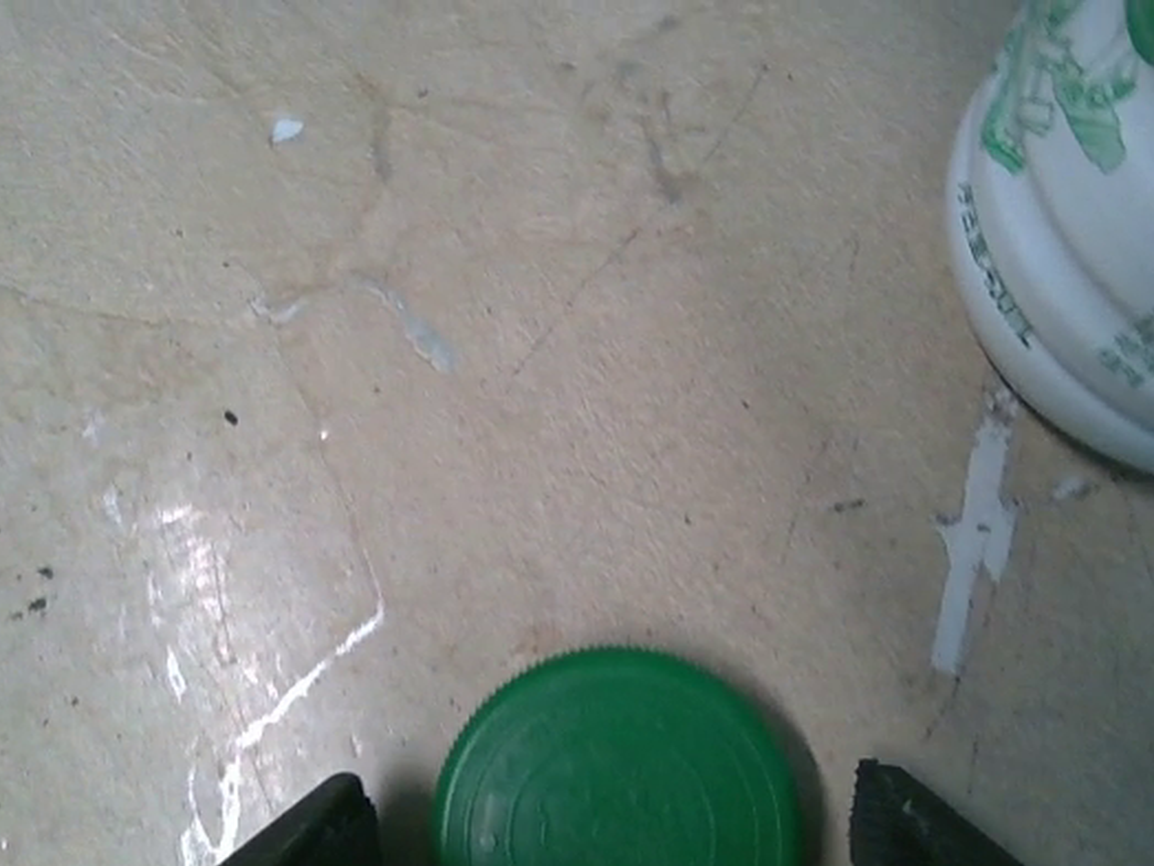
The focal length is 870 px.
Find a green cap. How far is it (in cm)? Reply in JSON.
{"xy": [615, 814], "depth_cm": 9.5}
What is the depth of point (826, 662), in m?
0.10
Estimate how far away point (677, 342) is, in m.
0.11
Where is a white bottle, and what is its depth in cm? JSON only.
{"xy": [1124, 186], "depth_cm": 7.5}
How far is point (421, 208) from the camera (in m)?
0.12
